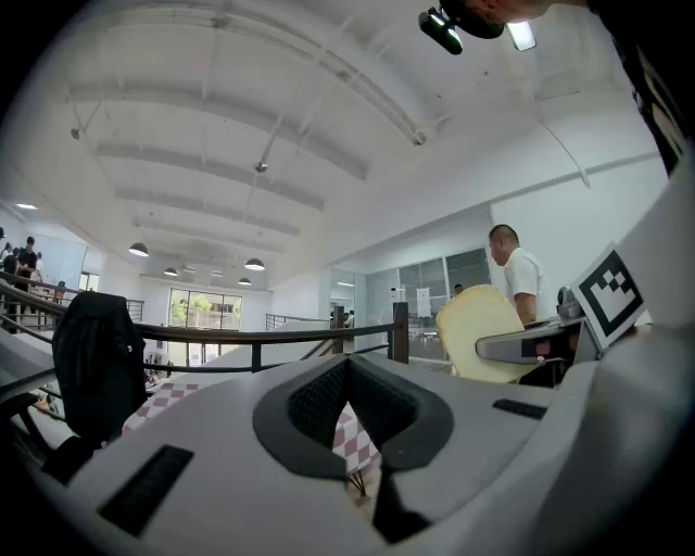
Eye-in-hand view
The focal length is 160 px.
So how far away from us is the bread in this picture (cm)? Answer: 17
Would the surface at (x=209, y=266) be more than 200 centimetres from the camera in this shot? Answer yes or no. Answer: Yes
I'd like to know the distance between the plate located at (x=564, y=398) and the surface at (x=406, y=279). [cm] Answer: Not in the image
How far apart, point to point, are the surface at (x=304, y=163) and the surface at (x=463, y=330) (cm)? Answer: 324
